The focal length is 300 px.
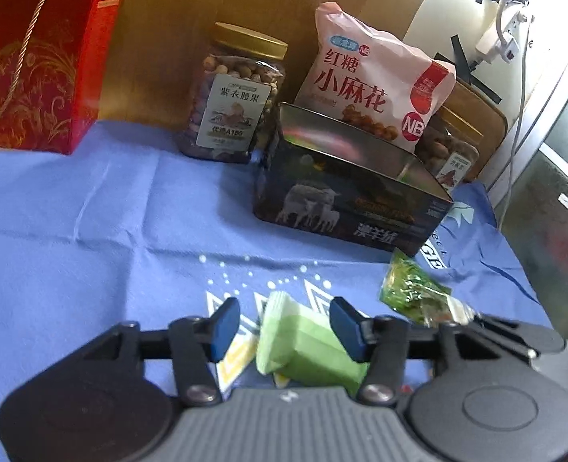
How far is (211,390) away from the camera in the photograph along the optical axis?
6.1 centimetres

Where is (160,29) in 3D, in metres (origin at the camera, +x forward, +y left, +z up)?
(0.279, 0.151, 0.244)

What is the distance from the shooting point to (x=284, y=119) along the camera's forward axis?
306 mm

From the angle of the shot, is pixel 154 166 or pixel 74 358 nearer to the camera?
pixel 74 358

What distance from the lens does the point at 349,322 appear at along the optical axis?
0.111 meters

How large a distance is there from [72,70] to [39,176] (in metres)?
0.099

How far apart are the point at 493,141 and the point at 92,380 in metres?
0.740

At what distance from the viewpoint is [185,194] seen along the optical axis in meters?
0.257

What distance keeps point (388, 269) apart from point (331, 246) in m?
0.060

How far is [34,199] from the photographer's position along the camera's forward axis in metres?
0.177

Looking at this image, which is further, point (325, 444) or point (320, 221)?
point (320, 221)

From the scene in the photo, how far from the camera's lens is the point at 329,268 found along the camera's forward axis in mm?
249

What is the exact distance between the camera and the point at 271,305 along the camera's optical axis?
0.625 ft

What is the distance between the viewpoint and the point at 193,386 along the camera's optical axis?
61 mm

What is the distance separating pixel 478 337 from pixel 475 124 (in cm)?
56.7

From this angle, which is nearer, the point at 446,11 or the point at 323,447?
the point at 323,447

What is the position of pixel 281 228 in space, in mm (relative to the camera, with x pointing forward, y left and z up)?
(278, 2, 2)

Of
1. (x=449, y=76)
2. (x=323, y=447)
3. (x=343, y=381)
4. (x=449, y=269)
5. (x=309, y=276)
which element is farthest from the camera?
(x=449, y=76)

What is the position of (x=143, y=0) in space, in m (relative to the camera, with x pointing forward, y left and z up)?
(0.244, 0.168, 0.272)

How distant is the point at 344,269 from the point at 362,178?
0.082 metres

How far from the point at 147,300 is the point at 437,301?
0.234 meters

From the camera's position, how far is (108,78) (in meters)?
0.291

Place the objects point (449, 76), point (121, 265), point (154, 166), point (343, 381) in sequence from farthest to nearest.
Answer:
point (449, 76), point (154, 166), point (121, 265), point (343, 381)
